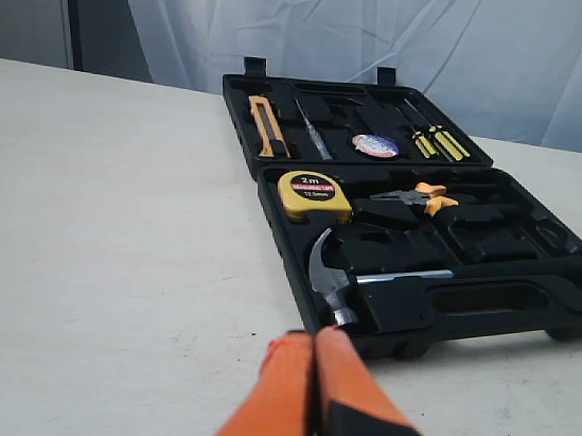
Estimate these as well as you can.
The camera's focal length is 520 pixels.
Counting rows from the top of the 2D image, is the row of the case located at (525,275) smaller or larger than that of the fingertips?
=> The row number is smaller for the case located at (525,275).
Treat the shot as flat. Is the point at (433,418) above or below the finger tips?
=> In the shot, the point at (433,418) is below the finger tips.
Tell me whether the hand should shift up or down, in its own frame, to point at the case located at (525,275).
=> Move down.
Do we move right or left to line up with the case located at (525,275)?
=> It's right for the case located at (525,275).
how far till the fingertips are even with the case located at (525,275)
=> Roughly 25.9 cm.
